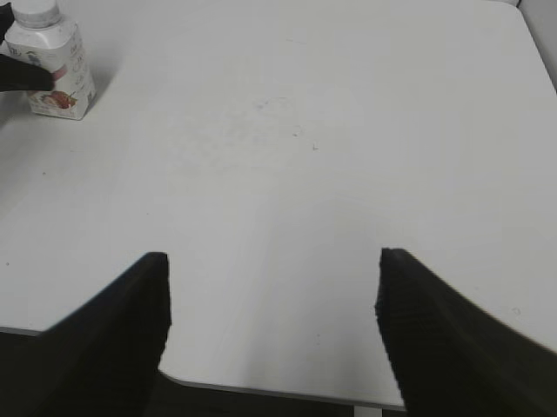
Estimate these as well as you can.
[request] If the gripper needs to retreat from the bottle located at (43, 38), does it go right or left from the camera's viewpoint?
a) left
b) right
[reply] b)
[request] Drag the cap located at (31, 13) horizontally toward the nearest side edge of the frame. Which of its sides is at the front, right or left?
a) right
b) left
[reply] b)
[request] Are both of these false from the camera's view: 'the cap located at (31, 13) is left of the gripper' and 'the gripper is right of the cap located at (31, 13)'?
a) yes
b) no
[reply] b)
